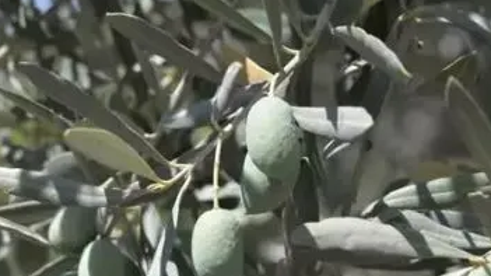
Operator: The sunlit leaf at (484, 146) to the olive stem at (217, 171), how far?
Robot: approximately 7.8 centimetres
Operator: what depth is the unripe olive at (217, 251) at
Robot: approximately 52.2 centimetres
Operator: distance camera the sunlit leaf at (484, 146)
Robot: approximately 51.0 centimetres
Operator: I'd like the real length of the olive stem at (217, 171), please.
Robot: approximately 2.0 centimetres
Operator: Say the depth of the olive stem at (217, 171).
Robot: approximately 54.5 centimetres
